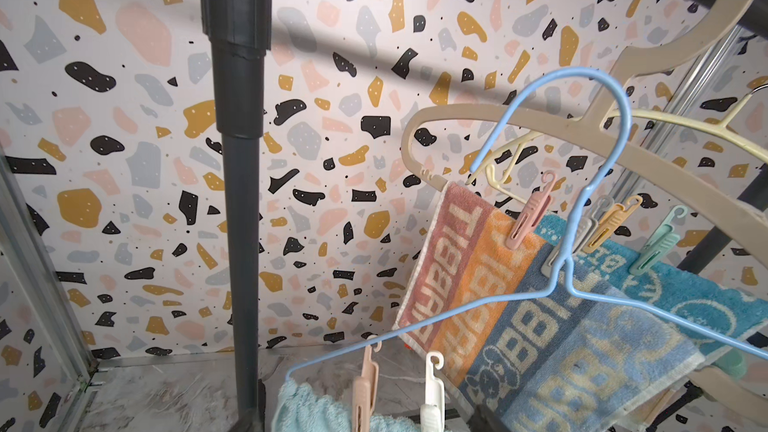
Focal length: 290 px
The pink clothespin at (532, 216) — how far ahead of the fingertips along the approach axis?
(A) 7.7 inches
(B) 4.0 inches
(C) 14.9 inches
(A)
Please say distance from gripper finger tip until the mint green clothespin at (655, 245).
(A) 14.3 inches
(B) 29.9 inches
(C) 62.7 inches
(A)
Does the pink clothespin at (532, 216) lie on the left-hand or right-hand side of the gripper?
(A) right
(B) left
(A)
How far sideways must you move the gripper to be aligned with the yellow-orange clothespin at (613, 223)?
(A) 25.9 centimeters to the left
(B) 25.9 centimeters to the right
(B)
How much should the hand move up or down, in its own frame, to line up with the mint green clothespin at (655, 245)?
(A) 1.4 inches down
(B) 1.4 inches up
(A)
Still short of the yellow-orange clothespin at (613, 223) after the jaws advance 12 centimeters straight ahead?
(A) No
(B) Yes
(B)
